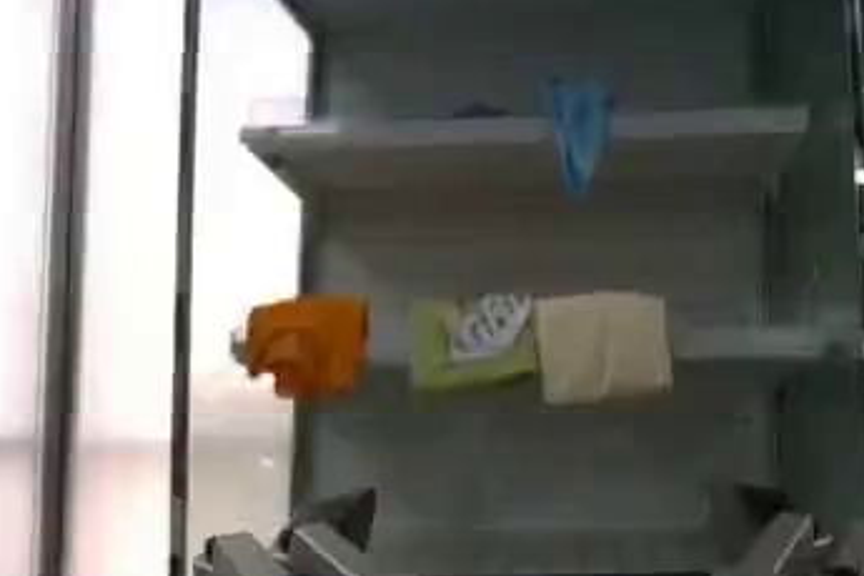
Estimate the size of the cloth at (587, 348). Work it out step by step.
Real size ≈ 18.5 cm
Edge pixels: (539, 353), (666, 340)
Apparent size = √((666 − 539)² + (353 − 340)²) = 128 px
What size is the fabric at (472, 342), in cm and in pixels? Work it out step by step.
Real size ≈ 18.2 cm
Edge pixels: (412, 347), (534, 338)
Apparent size = √((534 − 412)² + (347 − 338)²) = 122 px
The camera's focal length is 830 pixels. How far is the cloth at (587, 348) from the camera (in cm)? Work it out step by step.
Distance from the camera = focal length × real size / apparent size = 830 × 18.5 / 128 = 120.0 cm
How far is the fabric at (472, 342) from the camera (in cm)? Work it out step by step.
Distance from the camera = focal length × real size / apparent size = 830 × 18.2 / 122 = 123.8 cm
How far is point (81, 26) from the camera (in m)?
2.028
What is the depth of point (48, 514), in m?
1.909
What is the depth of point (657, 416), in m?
1.563
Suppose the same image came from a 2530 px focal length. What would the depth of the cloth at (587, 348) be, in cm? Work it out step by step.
Distance from the camera = focal length × real size / apparent size = 2530 × 18.5 / 128 = 365.7 cm
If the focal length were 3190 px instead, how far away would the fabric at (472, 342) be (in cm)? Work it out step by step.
Distance from the camera = focal length × real size / apparent size = 3190 × 18.2 / 122 = 475.9 cm
